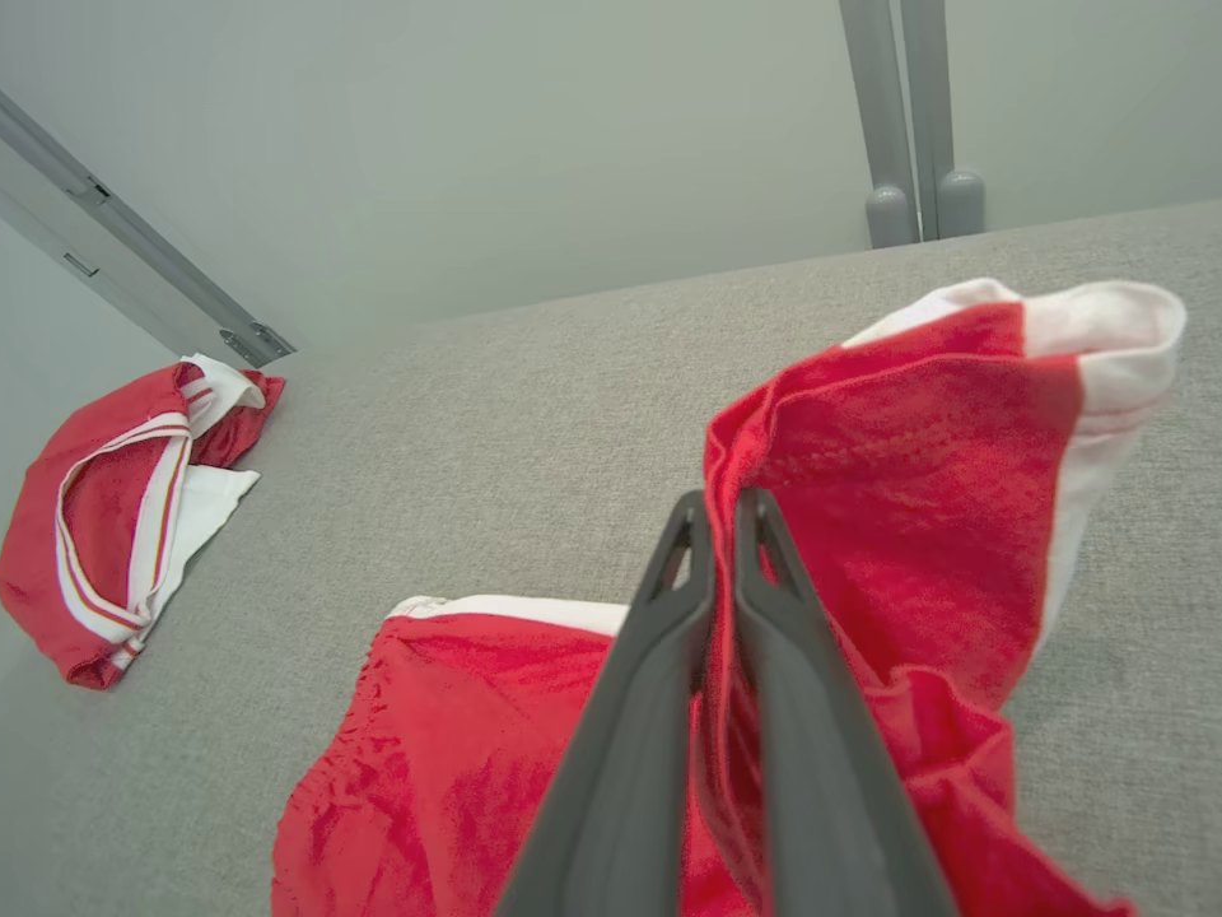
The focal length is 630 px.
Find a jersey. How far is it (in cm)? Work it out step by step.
Location: (115, 511)
Opposite edges: (31, 638), (218, 361)
Span in the image = sqrt((218 - 31)^2 + (638 - 361)^2) = 334 px
Physical span ≈ 20.5 cm
Depth = focal length * physical span / span in the image = 630 * 20.5 / 334 = 38.7 cm
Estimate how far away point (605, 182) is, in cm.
65.1
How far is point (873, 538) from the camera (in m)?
0.12
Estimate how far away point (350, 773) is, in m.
0.19
